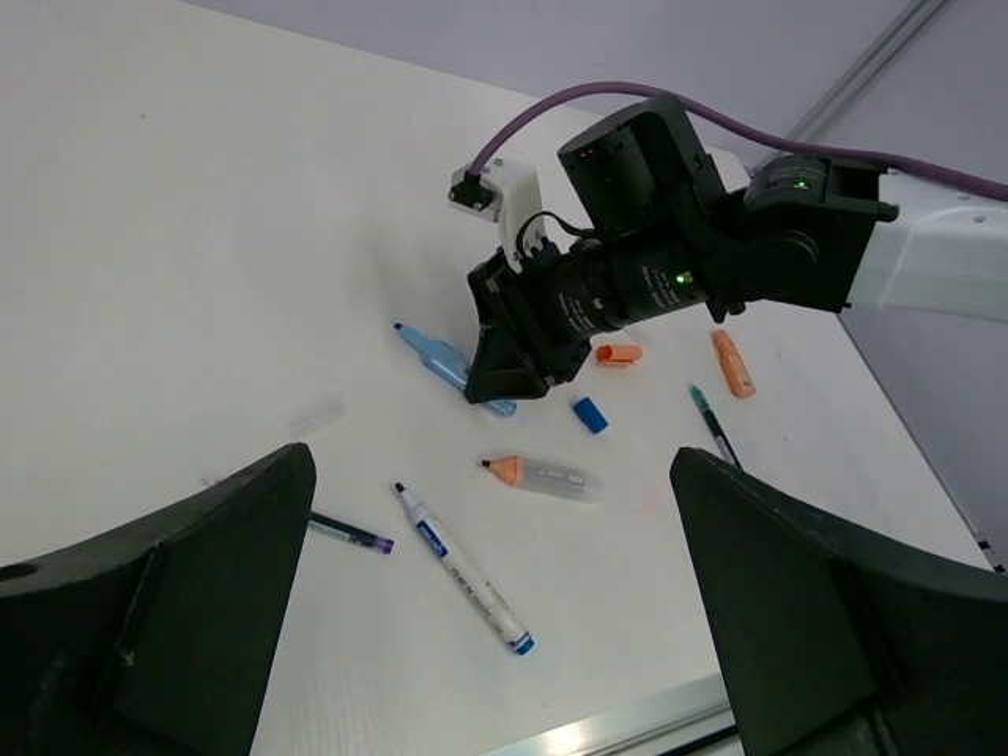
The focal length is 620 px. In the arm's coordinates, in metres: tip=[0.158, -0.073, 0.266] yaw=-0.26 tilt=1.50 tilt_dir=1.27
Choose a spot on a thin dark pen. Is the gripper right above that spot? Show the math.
Thin dark pen: at (350, 534)
Where the gripper would land: (306, 664)
Error right in the picture ≈ 0.012 m
Error up in the picture ≈ 0.077 m
Picture right, in the arm's axes = (cos(yaw), sin(yaw)) = (cos(-0.26), sin(-0.26)) = (0.966, -0.257)
Picture up, in the arm's axes = (-sin(yaw), cos(yaw)) = (0.257, 0.966)
Move = error right × picture right + error up × picture up = 0.012 × (0.966, -0.257) + 0.077 × (0.257, 0.966) = (0.031, 0.071) m
Target = tip + move = (0.158, -0.073) + (0.031, 0.071) = (0.189, -0.002) m
Distance to move = √(0.031² + 0.071²) = 0.077 m
Lined up (within 0.02 m)? 0.077 ≥ 0.02, so no
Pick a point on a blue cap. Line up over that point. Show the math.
Blue cap: at (591, 413)
Where the gripper would land: (306, 664)
Error right in the picture ≈ 0.197 m
Error up in the picture ≈ 0.216 m
Picture right, in the arm's axes = (cos(yaw), sin(yaw)) = (cos(-0.26), sin(-0.26)) = (0.966, -0.257)
Picture up, in the arm's axes = (-sin(yaw), cos(yaw)) = (0.257, 0.966)
Move = error right × picture right + error up × picture up = 0.197 × (0.966, -0.257) + 0.216 × (0.257, 0.966) = (0.246, 0.158) m
Target = tip + move = (0.158, -0.073) + (0.246, 0.158) = (0.404, 0.085) m
Distance to move = √(0.246² + 0.158²) = 0.292 m
Lined up to begin with (within 0.02 m)? 0.292 ≥ 0.02, so no
